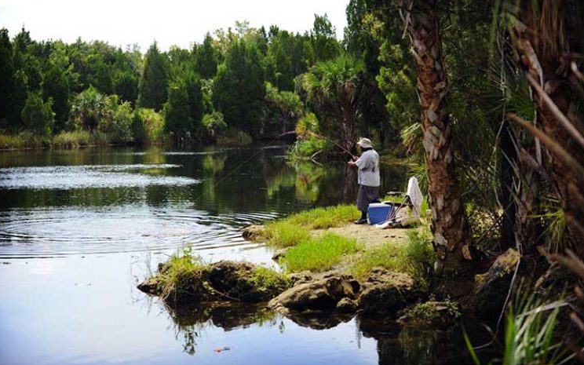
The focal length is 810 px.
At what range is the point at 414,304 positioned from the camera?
32.7 ft

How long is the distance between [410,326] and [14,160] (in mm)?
41320

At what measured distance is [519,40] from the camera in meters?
6.29

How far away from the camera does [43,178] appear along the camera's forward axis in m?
32.7

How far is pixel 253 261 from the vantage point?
13490 mm

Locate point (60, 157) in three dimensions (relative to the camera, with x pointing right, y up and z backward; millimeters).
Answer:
(-14819, 1605, -51634)

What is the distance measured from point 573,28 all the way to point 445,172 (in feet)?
11.5

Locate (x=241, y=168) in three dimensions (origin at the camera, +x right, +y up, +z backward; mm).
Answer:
(-2551, 712, -40694)

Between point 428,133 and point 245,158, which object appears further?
point 245,158

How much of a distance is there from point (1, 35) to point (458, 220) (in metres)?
61.4

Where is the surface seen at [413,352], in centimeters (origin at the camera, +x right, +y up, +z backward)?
(126, -177, -839)

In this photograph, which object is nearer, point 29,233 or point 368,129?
point 29,233

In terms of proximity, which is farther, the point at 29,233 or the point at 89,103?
the point at 89,103

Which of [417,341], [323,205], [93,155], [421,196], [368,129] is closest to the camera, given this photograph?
[417,341]

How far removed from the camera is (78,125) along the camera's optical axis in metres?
73.0

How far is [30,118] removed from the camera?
2460 inches

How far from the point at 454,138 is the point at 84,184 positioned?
70.8ft

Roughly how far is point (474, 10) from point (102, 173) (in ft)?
92.5

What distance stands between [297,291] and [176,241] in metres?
5.97

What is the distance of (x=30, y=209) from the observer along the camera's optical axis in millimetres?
21069

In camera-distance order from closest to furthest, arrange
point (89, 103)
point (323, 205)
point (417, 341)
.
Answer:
point (417, 341) < point (323, 205) < point (89, 103)

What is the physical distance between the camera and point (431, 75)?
983cm

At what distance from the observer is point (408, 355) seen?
8.30 m
